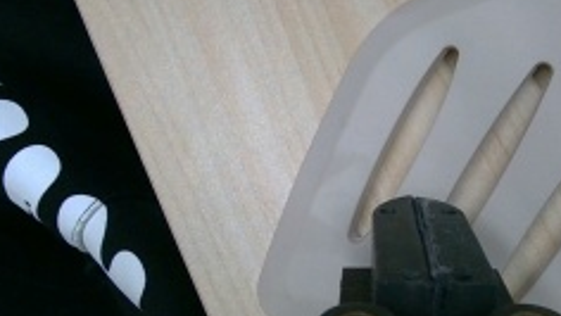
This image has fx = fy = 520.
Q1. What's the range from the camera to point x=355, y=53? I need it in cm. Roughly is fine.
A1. 12 centimeters

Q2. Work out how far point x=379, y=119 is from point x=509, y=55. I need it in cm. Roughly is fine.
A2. 3 centimeters

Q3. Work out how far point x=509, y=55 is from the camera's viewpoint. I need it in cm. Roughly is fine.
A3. 11 centimeters

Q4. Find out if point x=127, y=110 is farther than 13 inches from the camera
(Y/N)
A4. N

